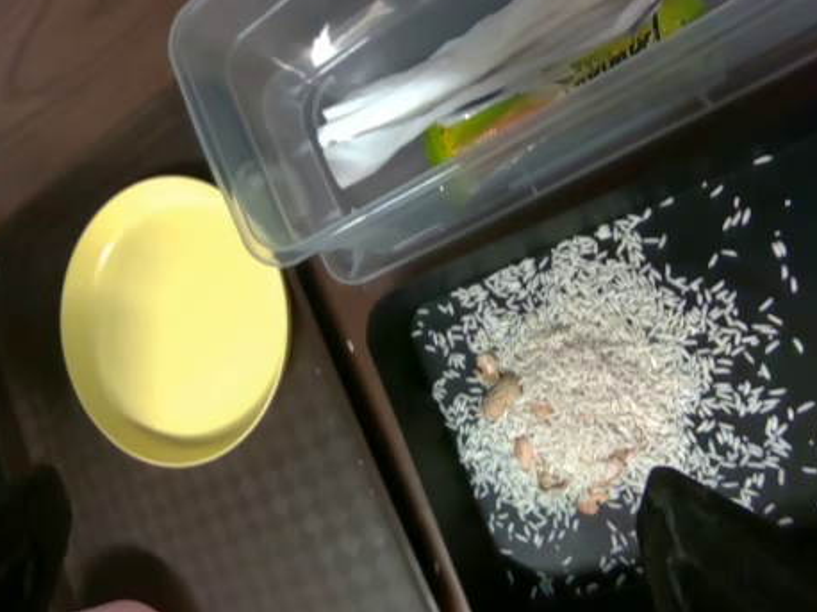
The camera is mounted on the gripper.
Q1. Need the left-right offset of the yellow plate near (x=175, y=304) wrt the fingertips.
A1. left: 11.6 cm

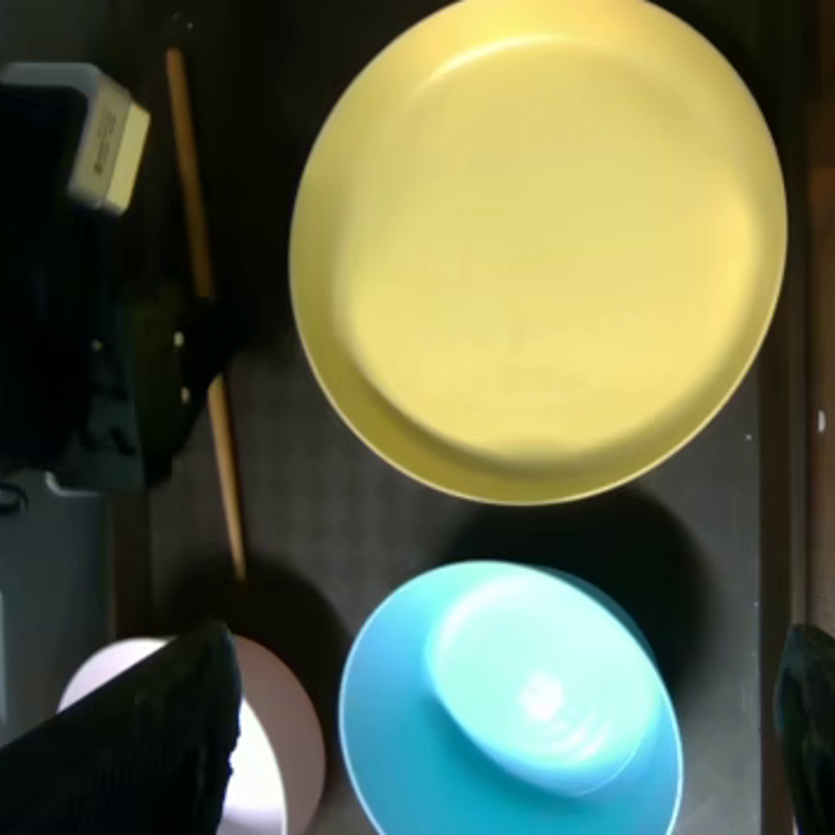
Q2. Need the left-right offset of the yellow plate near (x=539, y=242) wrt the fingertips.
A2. right: 1.4 cm

